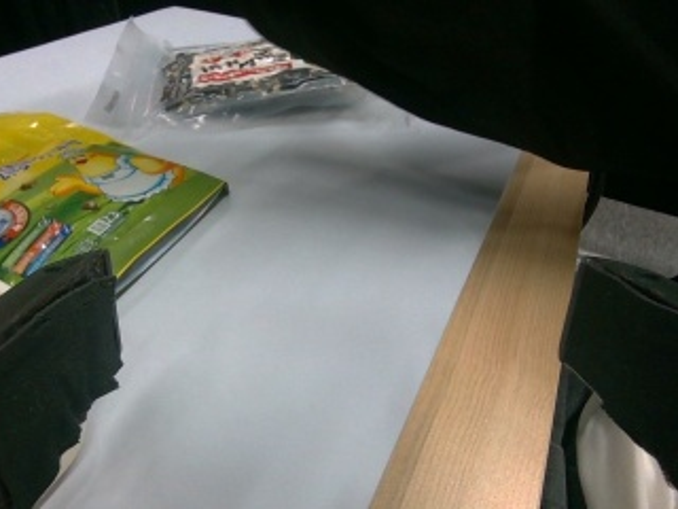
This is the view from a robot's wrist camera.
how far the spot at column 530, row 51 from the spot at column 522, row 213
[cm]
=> 15.2 centimetres.
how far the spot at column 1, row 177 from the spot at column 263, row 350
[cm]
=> 18.9 centimetres.
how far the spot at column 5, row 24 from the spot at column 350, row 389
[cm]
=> 240.9 centimetres.
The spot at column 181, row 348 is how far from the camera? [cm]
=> 19.5 centimetres.
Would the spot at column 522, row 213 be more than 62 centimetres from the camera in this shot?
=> No.
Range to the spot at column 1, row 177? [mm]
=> 246 millimetres.
